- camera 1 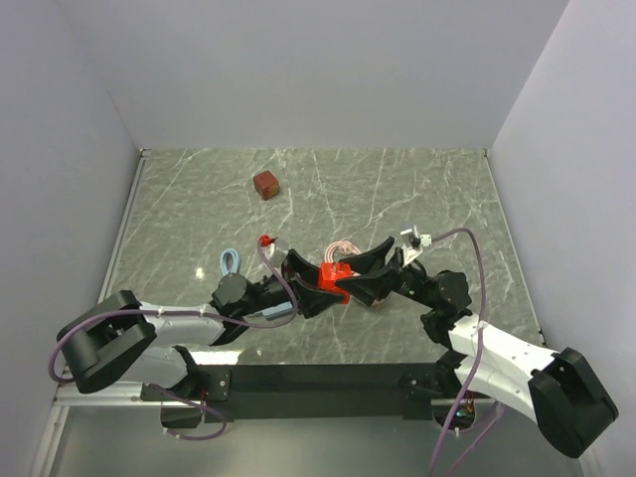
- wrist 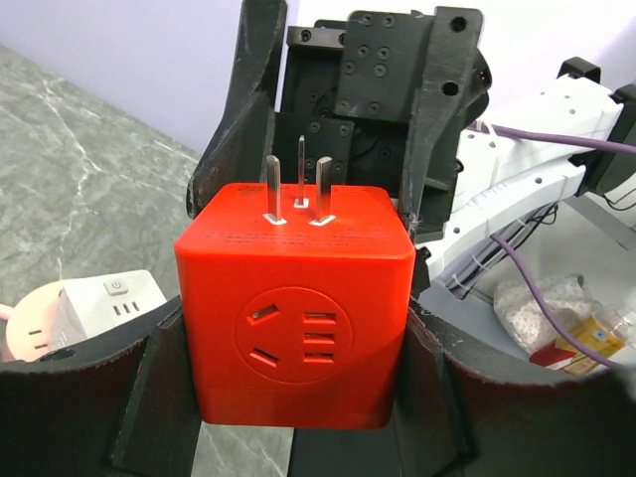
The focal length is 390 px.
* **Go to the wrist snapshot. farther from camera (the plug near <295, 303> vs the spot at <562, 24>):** the spot at <562, 24>
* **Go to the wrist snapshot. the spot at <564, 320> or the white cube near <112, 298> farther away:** the spot at <564, 320>
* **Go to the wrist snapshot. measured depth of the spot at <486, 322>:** 74 cm
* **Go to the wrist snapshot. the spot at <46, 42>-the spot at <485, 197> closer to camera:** the spot at <485, 197>
